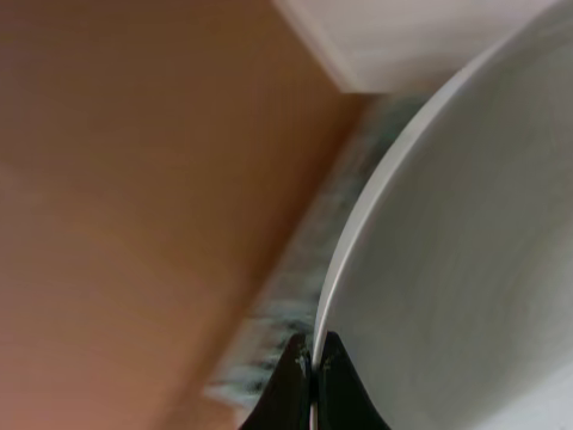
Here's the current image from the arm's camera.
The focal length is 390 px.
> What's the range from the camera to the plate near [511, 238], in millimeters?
123 mm
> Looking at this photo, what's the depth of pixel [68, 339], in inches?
20.5 in
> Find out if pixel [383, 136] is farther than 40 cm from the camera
yes
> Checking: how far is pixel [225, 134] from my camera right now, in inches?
22.3 in
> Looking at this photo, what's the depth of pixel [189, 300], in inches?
23.5 in
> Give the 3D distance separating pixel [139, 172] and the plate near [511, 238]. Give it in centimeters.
47.7 cm
